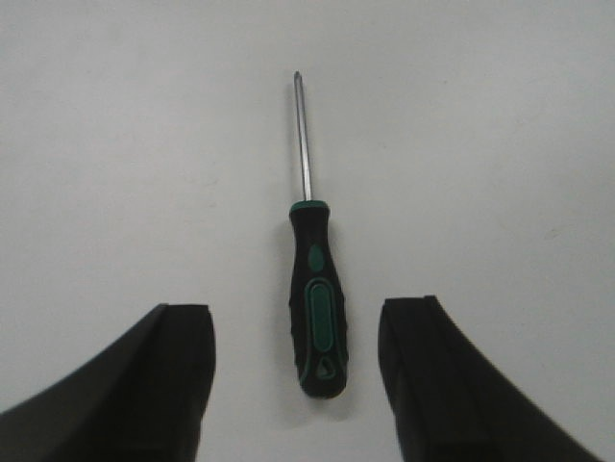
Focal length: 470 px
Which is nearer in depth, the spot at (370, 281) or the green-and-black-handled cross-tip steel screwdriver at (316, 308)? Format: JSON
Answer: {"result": "green-and-black-handled cross-tip steel screwdriver at (316, 308)"}
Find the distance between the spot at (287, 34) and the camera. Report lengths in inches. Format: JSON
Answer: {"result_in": 14.1}
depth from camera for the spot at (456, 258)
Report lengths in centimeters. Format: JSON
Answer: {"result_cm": 30.4}
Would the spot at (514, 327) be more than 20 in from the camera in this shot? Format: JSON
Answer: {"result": false}
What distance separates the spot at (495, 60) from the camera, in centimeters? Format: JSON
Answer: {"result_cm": 35.6}
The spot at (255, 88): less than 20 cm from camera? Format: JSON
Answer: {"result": false}
